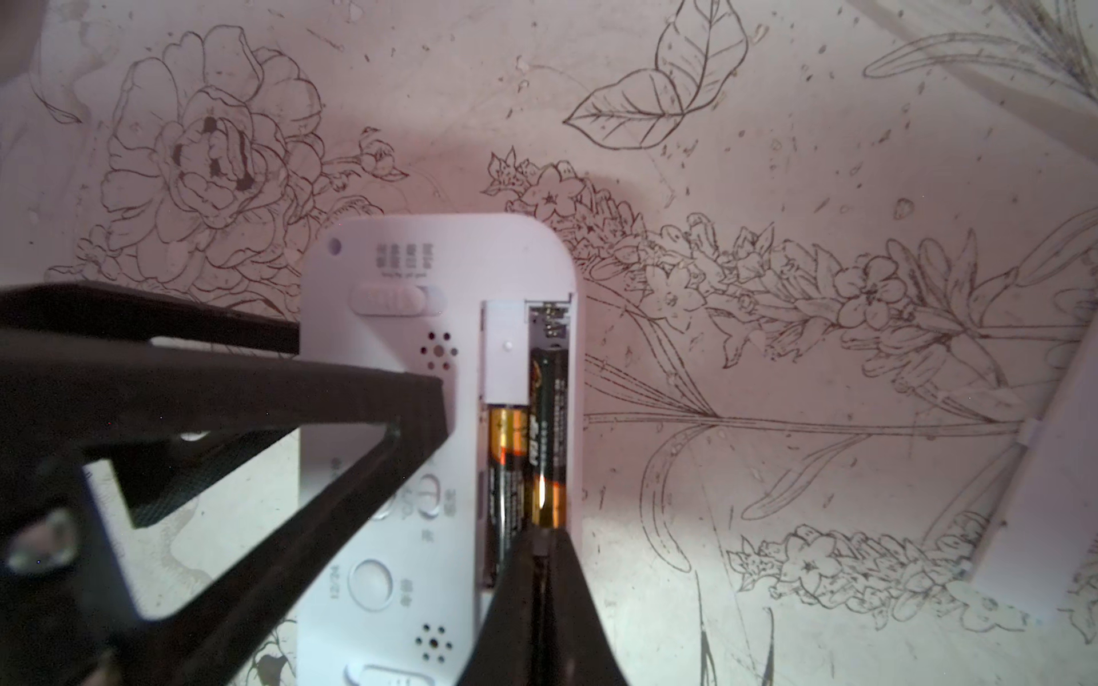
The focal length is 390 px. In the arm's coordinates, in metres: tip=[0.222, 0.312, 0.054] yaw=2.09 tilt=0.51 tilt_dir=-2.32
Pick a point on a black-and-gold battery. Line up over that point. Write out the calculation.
Black-and-gold battery: pixel (550, 438)
Where the gripper would land: (541, 556)
Error right in the picture ~ 0.001 m
Error up in the picture ~ 0.027 m
Picture right, in the arm's axes = (cos(yaw), sin(yaw)) = (cos(2.09), sin(2.09)) = (-0.496, 0.868)
Picture up, in the arm's axes = (-sin(yaw), cos(yaw)) = (-0.868, -0.496)
Move = error right * picture right + error up * picture up = 0.001 * (-0.496, 0.868) + 0.027 * (-0.868, -0.496) = (-0.024, -0.013) m
New position = tip + move = (0.222, 0.312) + (-0.024, -0.013) = (0.198, 0.299) m
Distance to move = sqrt((-0.024)**2 + (-0.013)**2) = 0.027 m
Lined up already (within 0.02 m)? 0.027 >= 0.02, so no
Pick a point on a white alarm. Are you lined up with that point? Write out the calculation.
White alarm: pixel (458, 267)
Where the gripper would land: (541, 556)
Error right in the picture ~ -0.021 m
Error up in the picture ~ 0.066 m
Picture right, in the arm's axes = (cos(yaw), sin(yaw)) = (cos(2.09), sin(2.09)) = (-0.496, 0.868)
Picture up, in the arm's axes = (-sin(yaw), cos(yaw)) = (-0.868, -0.496)
Move = error right * picture right + error up * picture up = -0.021 * (-0.496, 0.868) + 0.066 * (-0.868, -0.496) = (-0.047, -0.051) m
New position = tip + move = (0.222, 0.312) + (-0.047, -0.051) = (0.175, 0.261) m
Distance to move = sqrt((-0.047)**2 + (-0.051)**2) = 0.069 m
Lined up (within 0.02 m)? 0.069 >= 0.02, so no
